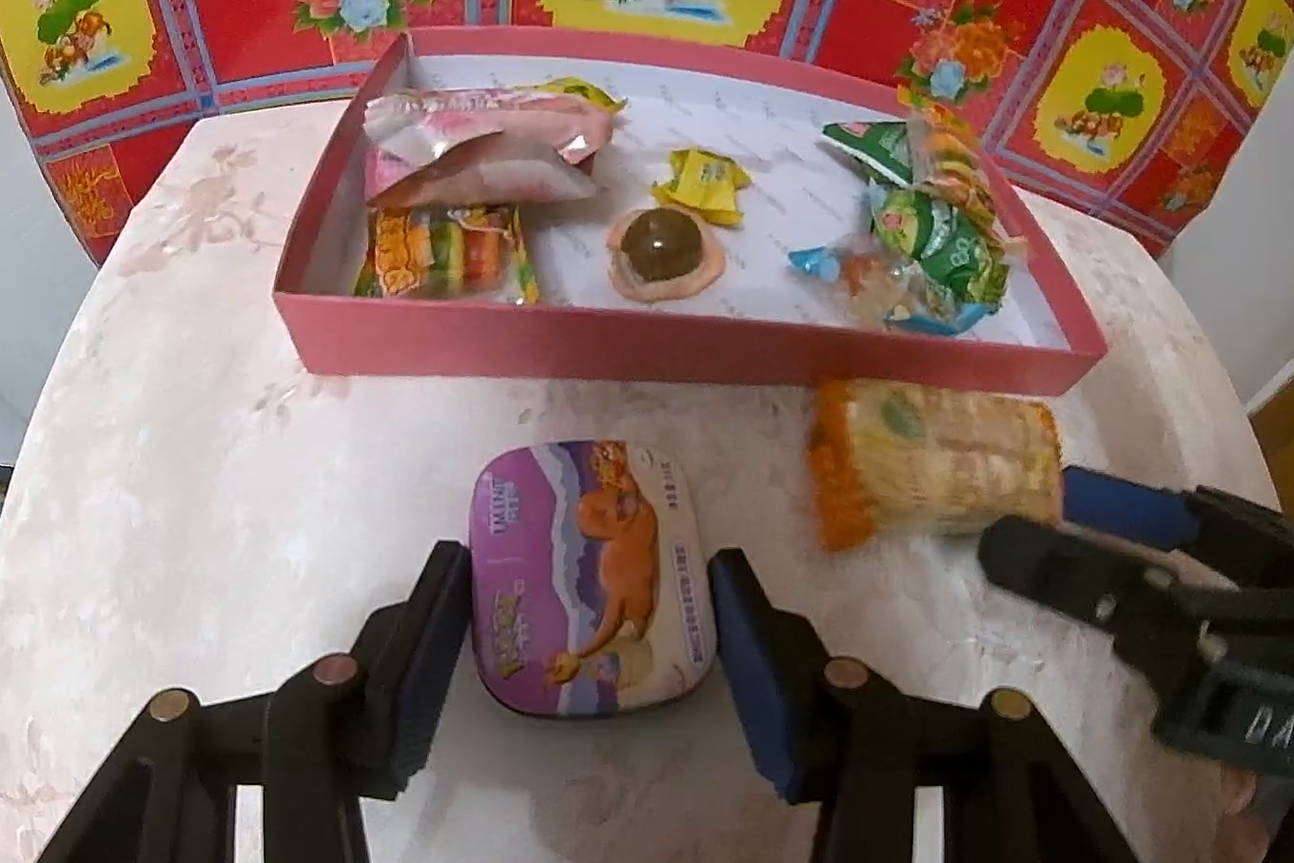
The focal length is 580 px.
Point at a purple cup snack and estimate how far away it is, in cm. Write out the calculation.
Location: (590, 584)
Opposite edges: (473, 593), (703, 562)
Span in pixels = √((703 − 473)² + (593 − 562)²) = 232 px
Real span ≈ 4.7 cm
Distance from the camera = focal length × real span / span in pixels = 580 × 4.7 / 232 = 11.8 cm
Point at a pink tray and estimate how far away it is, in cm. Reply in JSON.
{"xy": [336, 331], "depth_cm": 13.4}
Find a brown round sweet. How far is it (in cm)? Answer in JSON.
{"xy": [664, 245], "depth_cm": 17.5}
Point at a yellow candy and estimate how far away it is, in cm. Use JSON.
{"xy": [706, 181], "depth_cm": 18.6}
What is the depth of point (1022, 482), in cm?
13.3
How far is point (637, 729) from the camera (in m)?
0.113
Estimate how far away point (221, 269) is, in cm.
16.8
